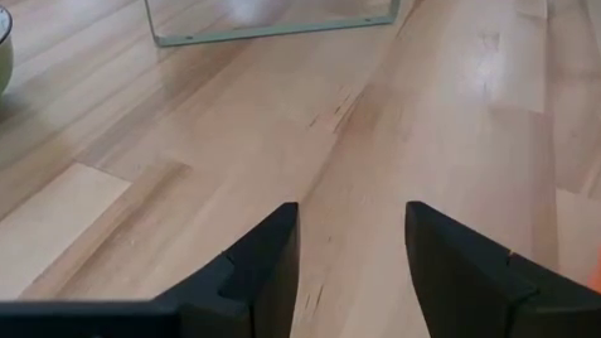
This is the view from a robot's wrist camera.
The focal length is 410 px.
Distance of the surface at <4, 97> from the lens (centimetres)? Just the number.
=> 28.5
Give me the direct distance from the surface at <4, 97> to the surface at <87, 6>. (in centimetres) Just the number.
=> 15.2
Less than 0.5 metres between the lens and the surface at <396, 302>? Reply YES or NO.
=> YES
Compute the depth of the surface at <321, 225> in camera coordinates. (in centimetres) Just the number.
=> 21.7
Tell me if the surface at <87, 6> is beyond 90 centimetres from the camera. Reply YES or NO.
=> NO
